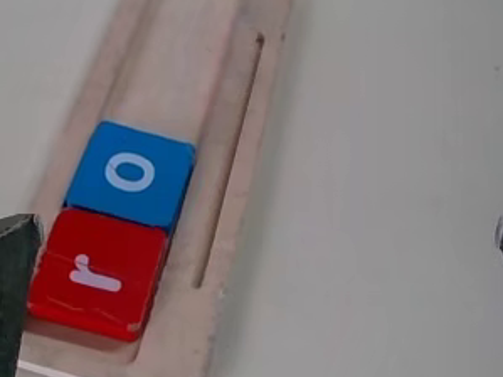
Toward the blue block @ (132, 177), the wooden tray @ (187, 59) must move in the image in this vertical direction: down.
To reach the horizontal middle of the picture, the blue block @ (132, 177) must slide right.
